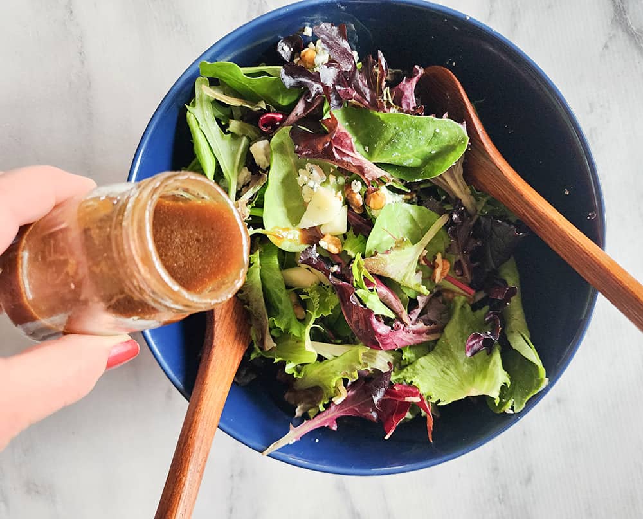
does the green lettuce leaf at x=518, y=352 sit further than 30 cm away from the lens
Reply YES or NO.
YES
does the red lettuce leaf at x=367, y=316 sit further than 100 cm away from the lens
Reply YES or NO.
NO
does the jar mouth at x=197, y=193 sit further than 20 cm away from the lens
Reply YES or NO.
YES
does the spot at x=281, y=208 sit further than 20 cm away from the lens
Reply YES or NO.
YES
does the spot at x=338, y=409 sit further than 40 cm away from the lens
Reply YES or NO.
YES
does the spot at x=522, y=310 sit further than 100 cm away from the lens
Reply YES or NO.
NO
